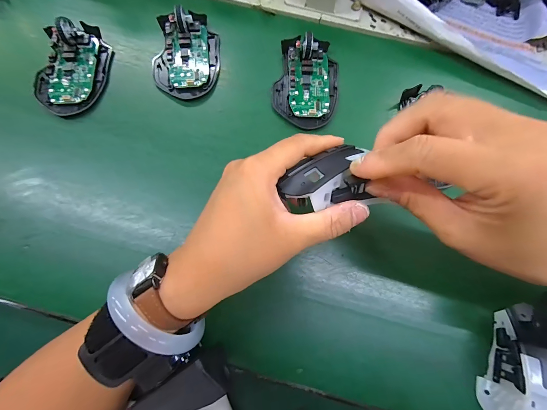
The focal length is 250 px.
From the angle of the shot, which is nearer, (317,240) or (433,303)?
(317,240)

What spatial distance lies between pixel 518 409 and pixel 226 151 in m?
0.33

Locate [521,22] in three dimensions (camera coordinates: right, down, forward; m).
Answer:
(0.315, -0.232, 0.323)

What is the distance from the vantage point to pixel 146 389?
162mm

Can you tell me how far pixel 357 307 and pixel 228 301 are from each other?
0.12m

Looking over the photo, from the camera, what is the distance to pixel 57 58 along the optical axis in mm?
279

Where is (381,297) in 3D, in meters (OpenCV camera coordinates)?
(0.099, 0.085, 0.235)

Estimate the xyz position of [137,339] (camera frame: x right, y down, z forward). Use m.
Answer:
(-0.076, 0.075, 0.142)

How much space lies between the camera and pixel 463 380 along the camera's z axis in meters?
0.22

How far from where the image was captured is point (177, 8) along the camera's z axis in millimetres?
280

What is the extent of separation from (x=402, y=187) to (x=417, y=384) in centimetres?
19.1

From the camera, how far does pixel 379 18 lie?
32.3cm

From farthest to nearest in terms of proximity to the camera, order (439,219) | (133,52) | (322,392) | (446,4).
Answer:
(446,4) > (133,52) > (322,392) > (439,219)

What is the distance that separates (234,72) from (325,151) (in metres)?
0.20

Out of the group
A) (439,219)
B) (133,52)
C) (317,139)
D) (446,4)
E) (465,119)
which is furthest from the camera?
(446,4)

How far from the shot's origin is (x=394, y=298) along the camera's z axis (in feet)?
0.77

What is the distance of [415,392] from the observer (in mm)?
223

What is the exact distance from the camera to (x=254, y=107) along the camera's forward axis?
0.949ft

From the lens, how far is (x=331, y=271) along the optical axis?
243 mm

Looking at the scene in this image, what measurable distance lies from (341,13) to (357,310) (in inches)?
13.86

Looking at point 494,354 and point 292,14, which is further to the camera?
point 292,14

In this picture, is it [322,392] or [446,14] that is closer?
[322,392]
